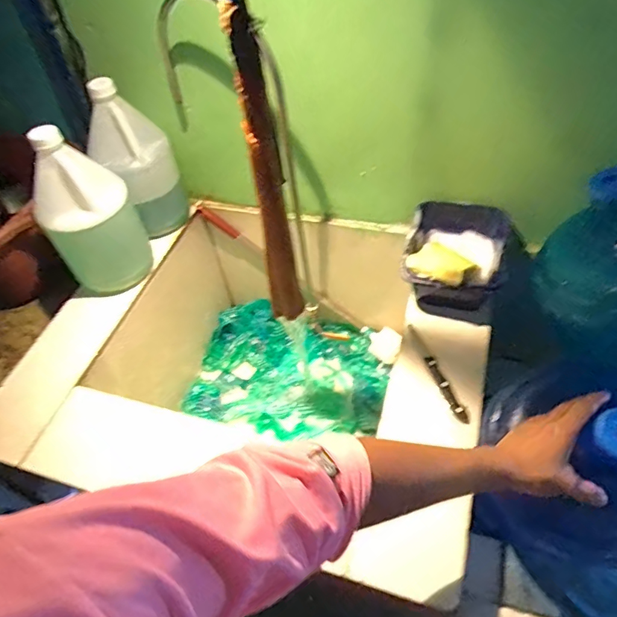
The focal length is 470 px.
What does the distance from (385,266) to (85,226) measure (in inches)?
24.65

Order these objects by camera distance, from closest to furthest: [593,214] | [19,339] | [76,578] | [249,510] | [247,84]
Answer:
[76,578], [249,510], [247,84], [593,214], [19,339]

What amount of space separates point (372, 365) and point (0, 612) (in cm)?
102.3

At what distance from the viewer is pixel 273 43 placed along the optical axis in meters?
0.60

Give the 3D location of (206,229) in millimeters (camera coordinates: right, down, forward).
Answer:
(-229, -176, 1054)

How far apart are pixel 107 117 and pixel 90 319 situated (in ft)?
1.23

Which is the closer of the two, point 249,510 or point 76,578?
point 76,578

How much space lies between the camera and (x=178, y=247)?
1017mm

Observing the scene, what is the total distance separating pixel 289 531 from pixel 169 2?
0.76m

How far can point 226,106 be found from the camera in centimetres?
92.0

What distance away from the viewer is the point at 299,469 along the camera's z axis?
0.34 m

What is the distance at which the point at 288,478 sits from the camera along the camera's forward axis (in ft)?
1.09

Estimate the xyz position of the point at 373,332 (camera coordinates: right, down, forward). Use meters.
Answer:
(0.163, 0.061, 1.175)

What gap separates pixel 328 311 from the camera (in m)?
1.17

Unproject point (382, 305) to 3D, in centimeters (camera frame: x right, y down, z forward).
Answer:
(18.4, -0.8, 116.5)

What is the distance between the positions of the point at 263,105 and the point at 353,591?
3.162ft

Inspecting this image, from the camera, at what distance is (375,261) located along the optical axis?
1.07 m

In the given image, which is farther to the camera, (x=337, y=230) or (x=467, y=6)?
(x=337, y=230)

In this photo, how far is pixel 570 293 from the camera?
69.4 centimetres

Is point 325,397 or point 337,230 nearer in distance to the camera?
point 337,230

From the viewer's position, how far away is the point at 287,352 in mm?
1215

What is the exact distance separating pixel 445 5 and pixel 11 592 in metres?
0.86

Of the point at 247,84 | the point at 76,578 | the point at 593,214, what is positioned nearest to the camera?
the point at 76,578
